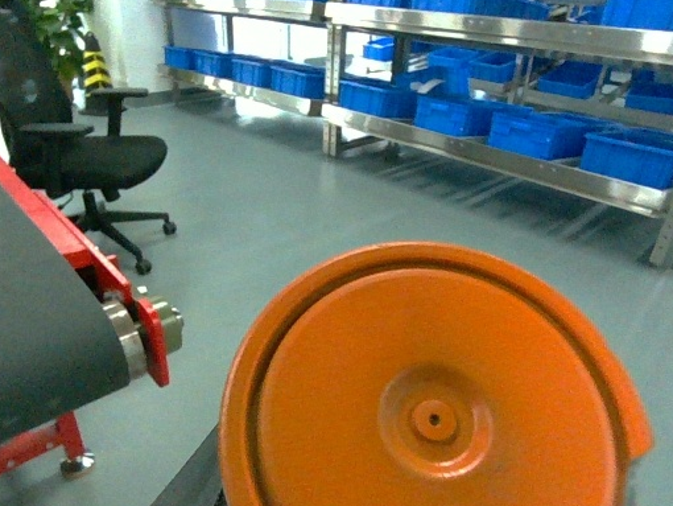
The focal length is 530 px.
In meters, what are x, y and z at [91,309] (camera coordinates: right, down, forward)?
(-0.238, 0.056, 0.505)

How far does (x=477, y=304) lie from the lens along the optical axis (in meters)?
0.066

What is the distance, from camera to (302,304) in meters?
0.066

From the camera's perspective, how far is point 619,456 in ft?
0.210

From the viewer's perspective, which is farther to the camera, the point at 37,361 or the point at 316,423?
the point at 37,361

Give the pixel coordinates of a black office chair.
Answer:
(56,126)

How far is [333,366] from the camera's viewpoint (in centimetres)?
6.5

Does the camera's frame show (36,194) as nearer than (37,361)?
No

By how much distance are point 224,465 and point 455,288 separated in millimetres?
36

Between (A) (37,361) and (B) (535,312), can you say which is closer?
(B) (535,312)

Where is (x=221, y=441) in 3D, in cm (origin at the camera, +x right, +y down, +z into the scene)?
(-1.5, 2.4, 6.5)

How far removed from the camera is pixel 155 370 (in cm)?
51.8

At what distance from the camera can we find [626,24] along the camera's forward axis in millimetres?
2054

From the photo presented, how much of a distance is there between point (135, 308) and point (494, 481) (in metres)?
0.523

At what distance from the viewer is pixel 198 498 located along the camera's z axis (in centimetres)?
6.7

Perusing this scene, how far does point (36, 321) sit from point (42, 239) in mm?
177

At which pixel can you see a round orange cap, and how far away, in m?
(432,423), 0.065 m

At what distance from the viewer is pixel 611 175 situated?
2.265 meters
